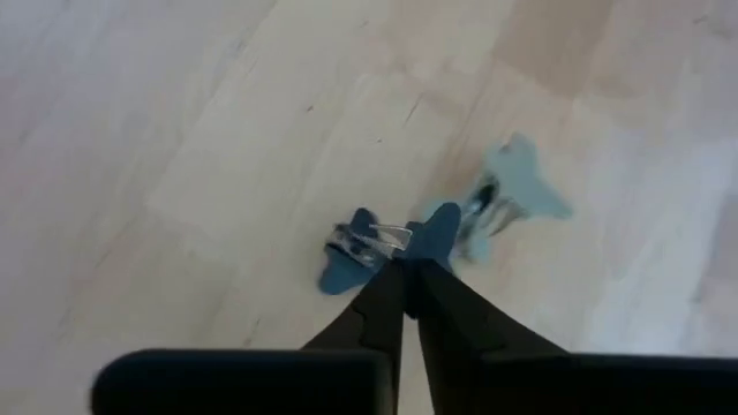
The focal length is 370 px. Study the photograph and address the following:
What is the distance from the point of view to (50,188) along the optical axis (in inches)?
5.44

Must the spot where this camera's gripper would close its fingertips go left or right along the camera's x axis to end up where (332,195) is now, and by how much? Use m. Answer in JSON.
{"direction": "left", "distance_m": 0.027}

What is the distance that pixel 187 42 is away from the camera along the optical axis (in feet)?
0.505

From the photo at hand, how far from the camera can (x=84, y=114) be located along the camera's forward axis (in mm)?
144

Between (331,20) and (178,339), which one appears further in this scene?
(331,20)

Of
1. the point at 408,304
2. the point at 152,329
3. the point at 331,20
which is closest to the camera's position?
the point at 408,304

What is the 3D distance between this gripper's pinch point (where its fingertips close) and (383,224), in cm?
5.1

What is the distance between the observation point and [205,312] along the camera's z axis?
142mm

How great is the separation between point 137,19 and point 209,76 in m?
0.037

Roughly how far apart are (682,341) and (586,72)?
0.140 metres

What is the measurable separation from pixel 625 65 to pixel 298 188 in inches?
7.05

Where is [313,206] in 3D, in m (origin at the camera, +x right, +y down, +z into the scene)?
(-0.025, -0.002, 0.155)

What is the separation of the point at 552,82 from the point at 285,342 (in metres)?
0.173

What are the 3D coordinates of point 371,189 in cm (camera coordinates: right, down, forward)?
(0.0, -0.9, 16.0)

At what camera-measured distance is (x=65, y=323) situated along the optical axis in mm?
133

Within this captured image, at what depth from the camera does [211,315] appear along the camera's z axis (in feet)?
0.467

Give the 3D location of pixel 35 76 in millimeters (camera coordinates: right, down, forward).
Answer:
(-130, -52, 142)

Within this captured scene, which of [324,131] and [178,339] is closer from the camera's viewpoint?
[178,339]

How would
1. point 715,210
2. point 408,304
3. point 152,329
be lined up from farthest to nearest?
point 715,210
point 152,329
point 408,304

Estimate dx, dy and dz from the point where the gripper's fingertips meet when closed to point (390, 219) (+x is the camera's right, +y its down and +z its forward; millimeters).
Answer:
(-2, -16, 50)

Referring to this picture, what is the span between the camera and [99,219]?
0.459ft

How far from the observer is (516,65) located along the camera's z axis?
181 millimetres

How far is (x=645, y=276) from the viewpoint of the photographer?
0.179 m

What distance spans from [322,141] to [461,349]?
11.5 centimetres

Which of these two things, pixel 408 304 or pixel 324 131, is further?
pixel 324 131

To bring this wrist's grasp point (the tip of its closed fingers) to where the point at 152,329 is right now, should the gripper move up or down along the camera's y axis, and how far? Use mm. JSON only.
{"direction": "down", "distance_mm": 25}

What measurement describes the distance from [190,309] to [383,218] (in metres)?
0.083
